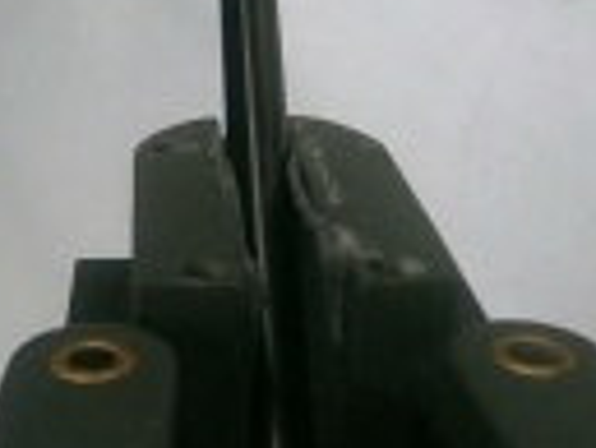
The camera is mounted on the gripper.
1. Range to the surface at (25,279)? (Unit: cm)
21.2 cm
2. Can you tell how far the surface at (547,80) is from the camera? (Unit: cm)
19.9 cm
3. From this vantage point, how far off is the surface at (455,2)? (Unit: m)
0.216 m
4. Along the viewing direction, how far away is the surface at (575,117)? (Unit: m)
0.194 m
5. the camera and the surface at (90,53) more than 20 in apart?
no
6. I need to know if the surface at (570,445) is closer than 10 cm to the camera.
yes
